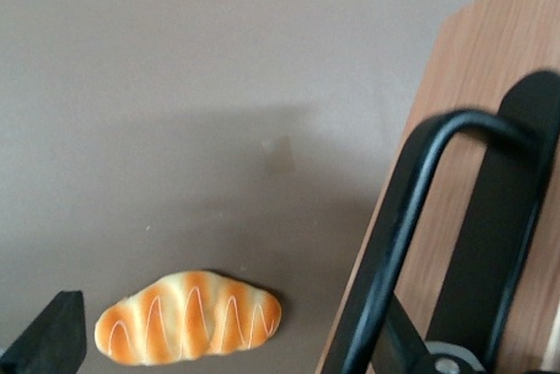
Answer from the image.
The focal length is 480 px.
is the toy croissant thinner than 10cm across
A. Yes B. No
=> A
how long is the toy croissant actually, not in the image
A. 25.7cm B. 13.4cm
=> B
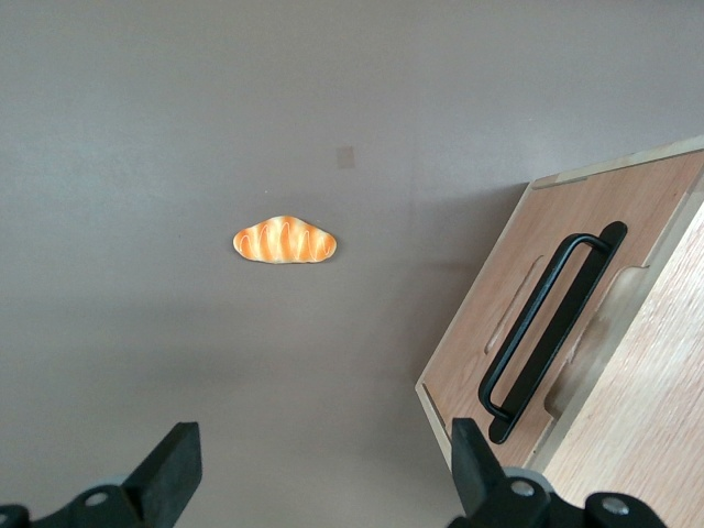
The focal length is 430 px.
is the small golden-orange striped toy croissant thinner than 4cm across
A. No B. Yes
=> A
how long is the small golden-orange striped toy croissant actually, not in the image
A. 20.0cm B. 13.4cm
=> B
